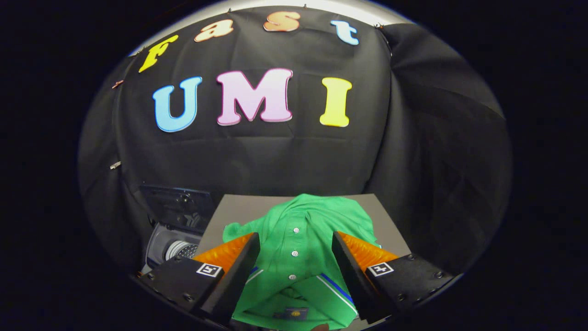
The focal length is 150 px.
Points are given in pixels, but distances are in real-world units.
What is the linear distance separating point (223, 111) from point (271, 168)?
1.355 ft

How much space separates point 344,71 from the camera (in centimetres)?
58.7

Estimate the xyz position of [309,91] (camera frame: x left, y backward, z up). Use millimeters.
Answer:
(-55, -628, 445)

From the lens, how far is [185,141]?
23.38 inches

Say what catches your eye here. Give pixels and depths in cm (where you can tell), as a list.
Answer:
- shirt [299,239]: 19.7 cm
- washer [177,246]
- grey board [381,224]: 25.7 cm

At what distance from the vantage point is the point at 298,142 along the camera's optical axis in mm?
744

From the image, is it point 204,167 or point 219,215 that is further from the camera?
point 204,167

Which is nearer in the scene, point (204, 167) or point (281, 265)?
point (281, 265)

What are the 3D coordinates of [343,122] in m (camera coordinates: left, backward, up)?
(-0.239, -0.730, 0.298)

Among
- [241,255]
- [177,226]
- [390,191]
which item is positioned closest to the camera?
[241,255]

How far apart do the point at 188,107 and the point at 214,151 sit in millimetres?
302

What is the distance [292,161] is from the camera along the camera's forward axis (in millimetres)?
782

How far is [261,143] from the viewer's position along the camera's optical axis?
70.5cm

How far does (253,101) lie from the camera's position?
60.1cm

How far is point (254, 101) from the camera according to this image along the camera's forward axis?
1.977 ft

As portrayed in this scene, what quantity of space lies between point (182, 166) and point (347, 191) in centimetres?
102.6

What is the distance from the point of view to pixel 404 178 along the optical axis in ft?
2.058

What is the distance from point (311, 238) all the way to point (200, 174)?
74.4cm
